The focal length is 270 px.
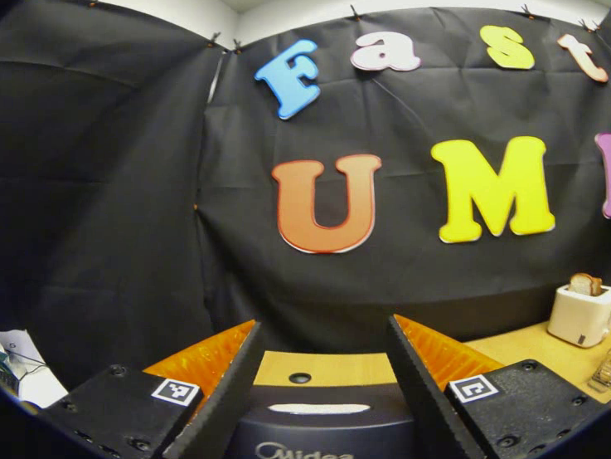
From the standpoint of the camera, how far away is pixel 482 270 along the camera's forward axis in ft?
1.76

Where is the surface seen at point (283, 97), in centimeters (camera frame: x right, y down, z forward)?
(-7.9, -48.6, 76.2)

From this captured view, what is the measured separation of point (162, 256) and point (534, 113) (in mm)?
1164

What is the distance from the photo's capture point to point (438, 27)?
0.54 metres

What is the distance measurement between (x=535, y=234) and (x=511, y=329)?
1.052 feet

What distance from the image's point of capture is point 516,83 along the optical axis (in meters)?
0.45

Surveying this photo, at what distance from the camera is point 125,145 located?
613 millimetres

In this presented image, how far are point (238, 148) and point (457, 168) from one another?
642 millimetres

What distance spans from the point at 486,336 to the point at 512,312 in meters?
0.11

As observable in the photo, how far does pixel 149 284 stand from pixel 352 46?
41.91 inches

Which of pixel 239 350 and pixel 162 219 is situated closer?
pixel 239 350

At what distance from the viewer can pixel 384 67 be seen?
0.63 m

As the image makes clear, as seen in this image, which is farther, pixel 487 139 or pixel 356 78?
pixel 356 78

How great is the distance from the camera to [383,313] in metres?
0.61

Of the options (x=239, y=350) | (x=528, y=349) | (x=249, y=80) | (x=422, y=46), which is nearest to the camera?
(x=239, y=350)

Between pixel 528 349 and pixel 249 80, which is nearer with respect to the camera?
pixel 528 349

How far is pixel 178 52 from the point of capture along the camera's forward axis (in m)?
0.70

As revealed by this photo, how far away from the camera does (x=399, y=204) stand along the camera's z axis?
60.9cm

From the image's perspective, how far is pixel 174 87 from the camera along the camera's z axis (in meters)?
0.72

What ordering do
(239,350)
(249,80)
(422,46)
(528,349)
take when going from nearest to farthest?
(239,350) < (528,349) < (422,46) < (249,80)

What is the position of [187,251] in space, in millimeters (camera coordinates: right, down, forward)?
(-364, 83, 756)

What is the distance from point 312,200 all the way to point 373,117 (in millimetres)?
315

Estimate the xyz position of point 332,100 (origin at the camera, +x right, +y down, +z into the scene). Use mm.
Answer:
(73, -435, 699)
